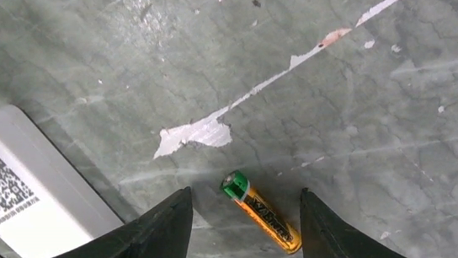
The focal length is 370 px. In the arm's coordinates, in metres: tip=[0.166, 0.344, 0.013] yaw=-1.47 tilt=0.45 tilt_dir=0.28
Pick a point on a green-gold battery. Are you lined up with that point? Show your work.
Green-gold battery: at (235, 185)
Where the gripper would land: (244, 198)
Error right in the image ~ -0.002 m
Error up in the image ~ 0.008 m
Image right, in the arm's axes = (cos(yaw), sin(yaw)) = (cos(-1.47), sin(-1.47)) = (0.101, -0.995)
Image up, in the arm's axes = (-sin(yaw), cos(yaw)) = (0.995, 0.101)
Move = error right * image right + error up * image up = -0.002 * (0.101, -0.995) + 0.008 * (0.995, 0.101) = (0.008, 0.003) m
Target = tip + move = (0.166, 0.344) + (0.008, 0.003) = (0.174, 0.347) m
Distance to move = sqrt(0.008**2 + 0.003**2) = 0.009 m
Lined up (within 0.02 m)? 0.009 < 0.02, so yes
